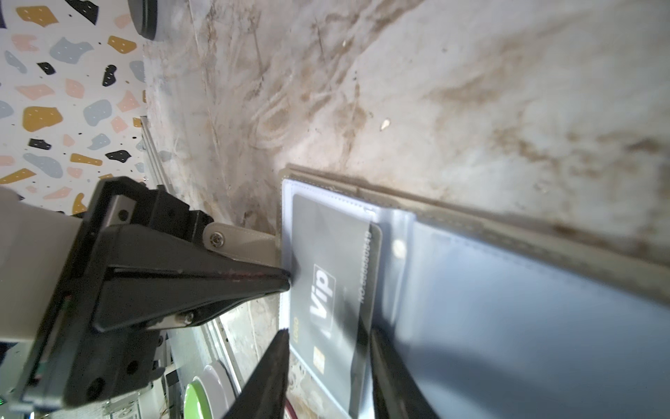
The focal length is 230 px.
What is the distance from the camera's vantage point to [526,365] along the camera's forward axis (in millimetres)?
60

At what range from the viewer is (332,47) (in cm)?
9.6

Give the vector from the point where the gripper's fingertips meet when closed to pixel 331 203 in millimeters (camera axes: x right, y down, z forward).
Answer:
(0, -53, 2)

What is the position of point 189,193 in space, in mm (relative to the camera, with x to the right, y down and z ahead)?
(-179, -17, 298)

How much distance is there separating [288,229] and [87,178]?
2.260ft

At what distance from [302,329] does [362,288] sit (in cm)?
5.0

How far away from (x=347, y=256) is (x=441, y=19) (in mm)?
77

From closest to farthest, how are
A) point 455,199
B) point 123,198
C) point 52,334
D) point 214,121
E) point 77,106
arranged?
point 455,199
point 52,334
point 123,198
point 214,121
point 77,106

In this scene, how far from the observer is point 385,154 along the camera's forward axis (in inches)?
3.31

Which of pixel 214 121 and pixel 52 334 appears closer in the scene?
pixel 52 334

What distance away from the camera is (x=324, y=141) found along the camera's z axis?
107mm

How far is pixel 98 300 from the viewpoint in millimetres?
97

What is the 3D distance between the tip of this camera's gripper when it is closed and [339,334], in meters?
0.007

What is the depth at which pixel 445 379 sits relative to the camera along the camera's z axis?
0.075m

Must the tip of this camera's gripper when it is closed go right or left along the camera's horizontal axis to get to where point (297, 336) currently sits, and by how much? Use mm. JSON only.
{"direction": "left", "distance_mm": 18}

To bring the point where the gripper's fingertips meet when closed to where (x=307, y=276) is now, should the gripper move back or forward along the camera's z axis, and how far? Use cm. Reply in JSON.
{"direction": "forward", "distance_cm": 1.8}

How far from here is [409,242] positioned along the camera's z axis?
0.078 metres

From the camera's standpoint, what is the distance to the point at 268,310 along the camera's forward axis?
17.3 cm

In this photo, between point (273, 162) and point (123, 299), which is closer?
point (123, 299)

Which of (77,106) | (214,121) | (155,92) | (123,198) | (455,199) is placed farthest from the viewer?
(77,106)

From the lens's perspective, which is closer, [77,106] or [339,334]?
[339,334]

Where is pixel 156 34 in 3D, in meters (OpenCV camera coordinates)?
(-0.239, -0.223, 0.322)

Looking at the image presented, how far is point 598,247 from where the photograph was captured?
5.0cm

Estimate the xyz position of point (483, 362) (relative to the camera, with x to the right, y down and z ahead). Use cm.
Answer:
(4.4, 4.1, 6.7)

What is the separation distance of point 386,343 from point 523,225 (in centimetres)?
5.5

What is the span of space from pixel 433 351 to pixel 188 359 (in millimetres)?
537
